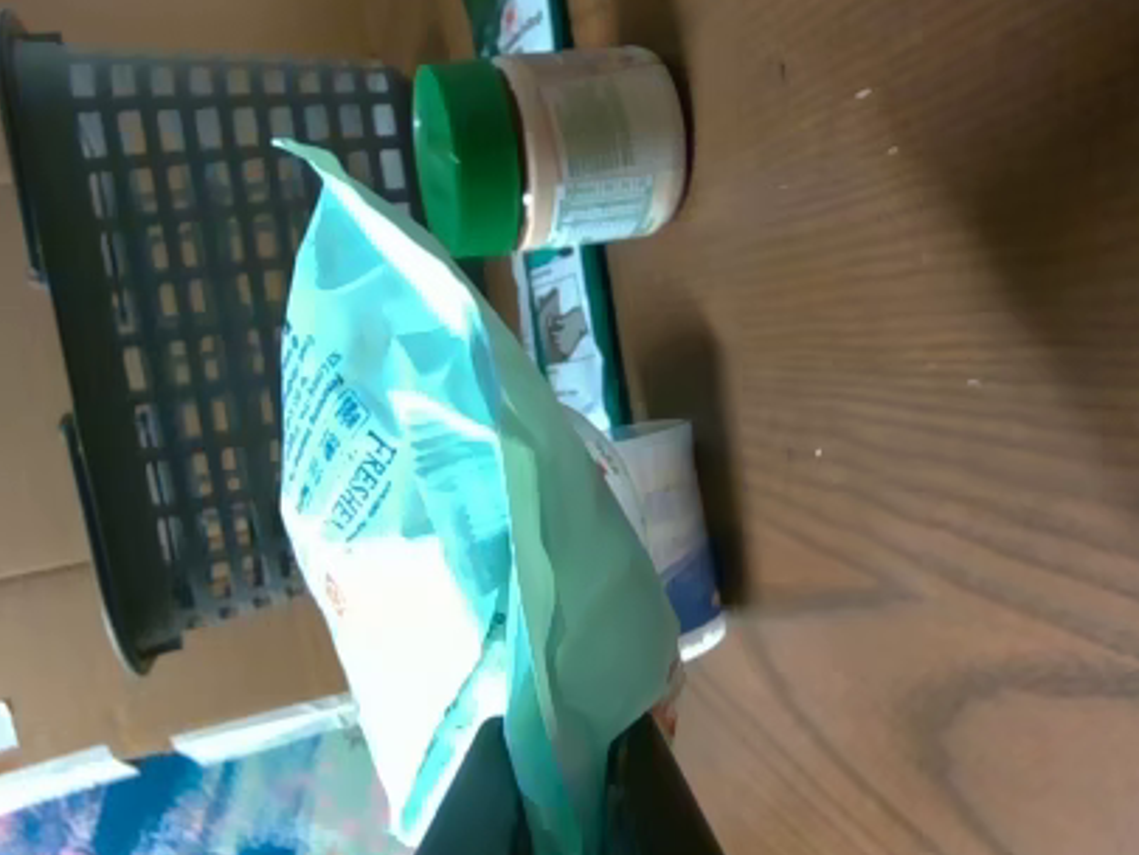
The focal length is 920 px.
### How far off is the little jar from whoever took this picture?
29.1 cm

### gripper aperture needed for the little jar?
6.2 cm

### What is the real-world size of the little jar at its longest?
9.2 cm

### Which is closer to where the photo was taken from, the basket or the green packet near (516, 7)?
the green packet

### How far do you reckon the basket near (164, 203) is from the little jar near (547, 130)?
36.6 cm

